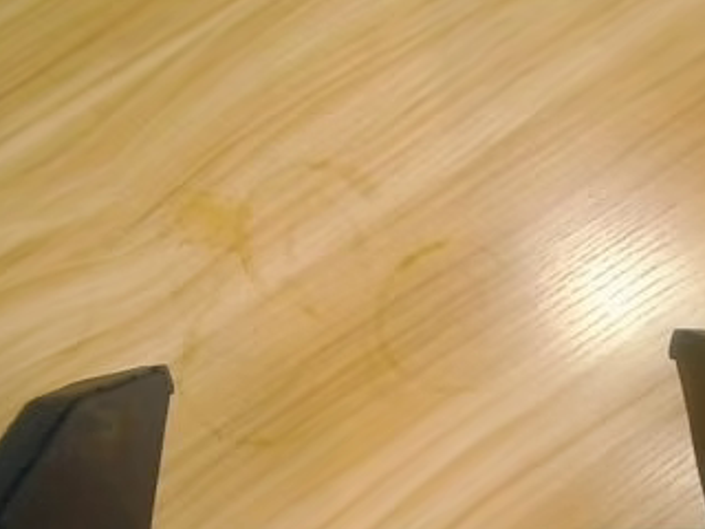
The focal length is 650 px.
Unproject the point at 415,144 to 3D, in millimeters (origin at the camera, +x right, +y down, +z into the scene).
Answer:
(24, -45, 263)

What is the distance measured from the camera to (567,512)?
247 millimetres

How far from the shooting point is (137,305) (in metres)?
0.253

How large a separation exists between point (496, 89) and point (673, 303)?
0.359ft

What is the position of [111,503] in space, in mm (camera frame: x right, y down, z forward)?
(-36, 35, 95)

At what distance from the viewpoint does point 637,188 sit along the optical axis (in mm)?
263

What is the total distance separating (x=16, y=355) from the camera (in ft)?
0.818

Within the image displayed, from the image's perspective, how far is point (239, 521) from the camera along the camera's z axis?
24.4cm

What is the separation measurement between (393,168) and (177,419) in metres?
0.126

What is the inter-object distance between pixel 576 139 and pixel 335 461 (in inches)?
6.18

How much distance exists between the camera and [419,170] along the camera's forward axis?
0.262 metres

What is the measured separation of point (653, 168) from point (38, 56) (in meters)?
0.232

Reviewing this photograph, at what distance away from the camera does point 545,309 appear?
0.841 feet

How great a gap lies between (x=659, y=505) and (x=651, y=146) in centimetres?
14.5

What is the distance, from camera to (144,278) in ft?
0.833

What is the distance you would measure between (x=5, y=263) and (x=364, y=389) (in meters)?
0.138

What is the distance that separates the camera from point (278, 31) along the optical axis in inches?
10.48

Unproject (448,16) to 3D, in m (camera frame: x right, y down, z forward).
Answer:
(0.037, -0.091, 0.269)
